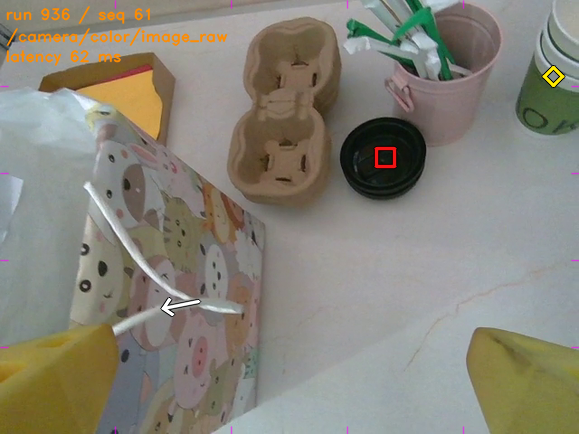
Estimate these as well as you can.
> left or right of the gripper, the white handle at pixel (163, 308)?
left
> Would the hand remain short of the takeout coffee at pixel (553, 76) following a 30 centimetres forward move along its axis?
no
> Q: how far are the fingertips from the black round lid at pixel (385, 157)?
33.7 centimetres
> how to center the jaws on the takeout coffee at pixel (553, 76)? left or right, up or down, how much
22.1 centimetres right, 4.5 centimetres up
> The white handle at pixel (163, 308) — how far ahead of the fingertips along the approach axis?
7.8 centimetres
